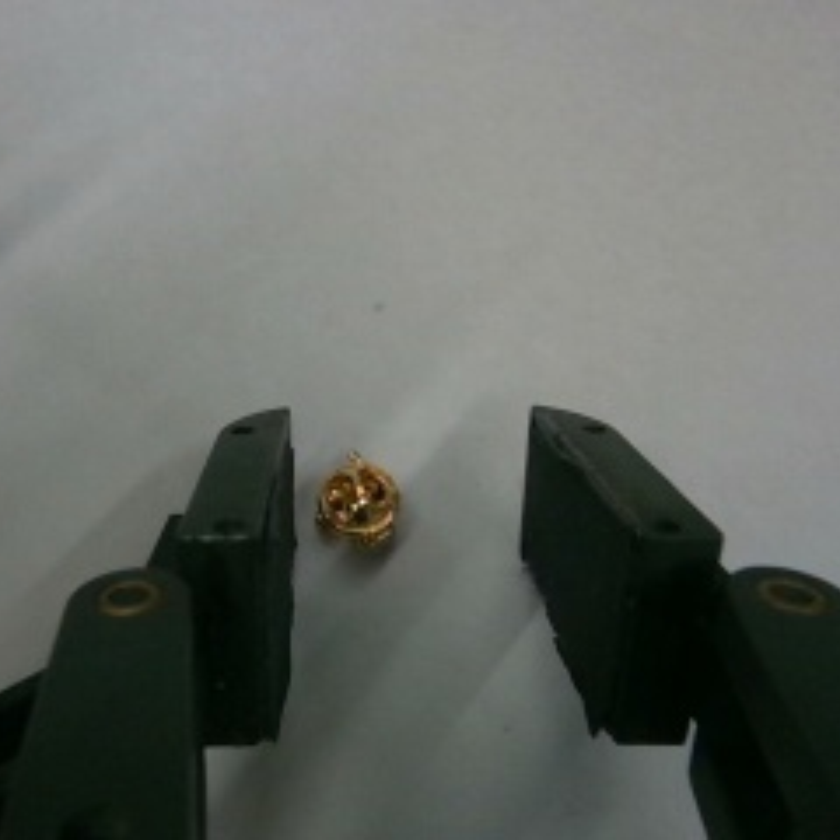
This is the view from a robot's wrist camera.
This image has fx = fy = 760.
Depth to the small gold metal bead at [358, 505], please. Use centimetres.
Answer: approximately 11.1 centimetres
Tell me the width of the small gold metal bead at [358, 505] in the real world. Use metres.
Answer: approximately 0.011 metres
